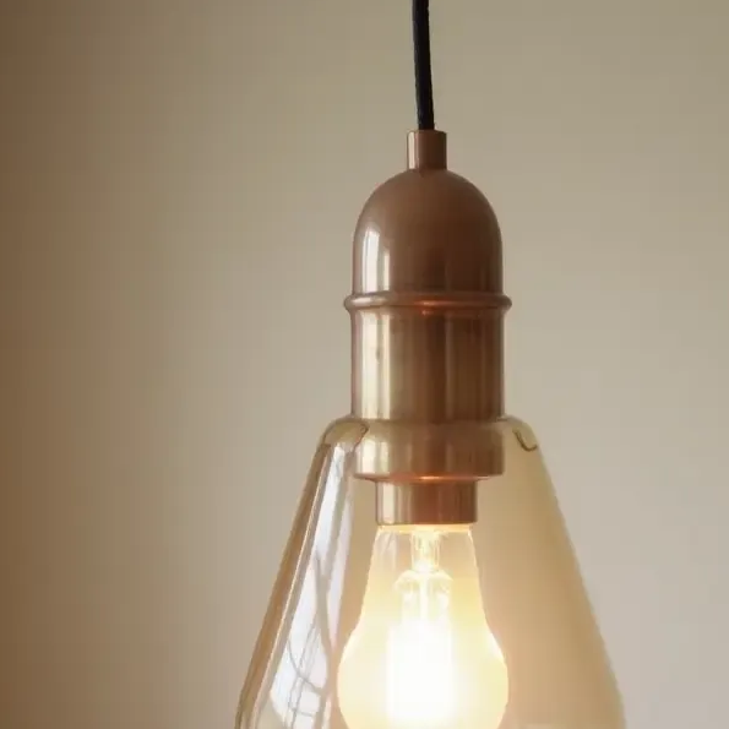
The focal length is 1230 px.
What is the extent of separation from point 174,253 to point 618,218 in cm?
57

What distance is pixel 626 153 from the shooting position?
1.55 m

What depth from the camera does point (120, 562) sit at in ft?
5.26

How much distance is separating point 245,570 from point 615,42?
32.0 inches

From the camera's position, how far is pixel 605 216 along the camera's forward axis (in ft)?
5.10

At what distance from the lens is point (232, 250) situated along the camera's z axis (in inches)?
63.2

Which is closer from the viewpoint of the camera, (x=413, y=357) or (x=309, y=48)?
(x=413, y=357)

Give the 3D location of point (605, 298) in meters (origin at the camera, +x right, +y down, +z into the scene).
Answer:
(0.30, -0.08, 1.55)

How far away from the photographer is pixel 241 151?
1.61m

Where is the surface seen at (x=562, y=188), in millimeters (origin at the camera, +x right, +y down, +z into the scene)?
(249, -221, 1560)

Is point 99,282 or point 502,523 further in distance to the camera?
point 99,282

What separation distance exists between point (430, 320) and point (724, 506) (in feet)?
3.62

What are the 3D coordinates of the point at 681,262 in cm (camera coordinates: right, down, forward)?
(40, -13, 154)

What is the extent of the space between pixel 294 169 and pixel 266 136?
55 mm

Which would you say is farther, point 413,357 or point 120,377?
point 120,377

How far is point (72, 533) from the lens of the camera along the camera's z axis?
1618 mm

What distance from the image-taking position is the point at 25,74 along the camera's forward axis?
1652 millimetres

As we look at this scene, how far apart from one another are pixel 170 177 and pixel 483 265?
115cm

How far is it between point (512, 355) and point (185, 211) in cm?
46

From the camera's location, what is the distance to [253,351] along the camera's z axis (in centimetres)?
160

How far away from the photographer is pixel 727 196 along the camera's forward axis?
1.54m
